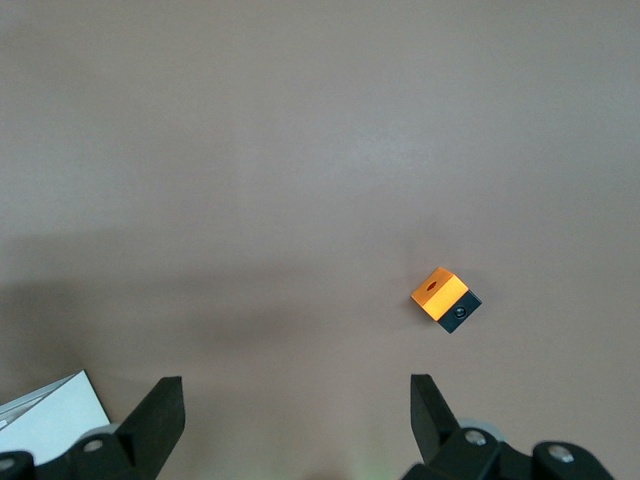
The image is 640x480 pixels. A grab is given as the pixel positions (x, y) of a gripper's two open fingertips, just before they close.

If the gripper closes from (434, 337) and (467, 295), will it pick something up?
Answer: No

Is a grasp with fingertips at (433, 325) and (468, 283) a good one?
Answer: Yes

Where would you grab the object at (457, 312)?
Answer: [[436, 325], [460, 275]]

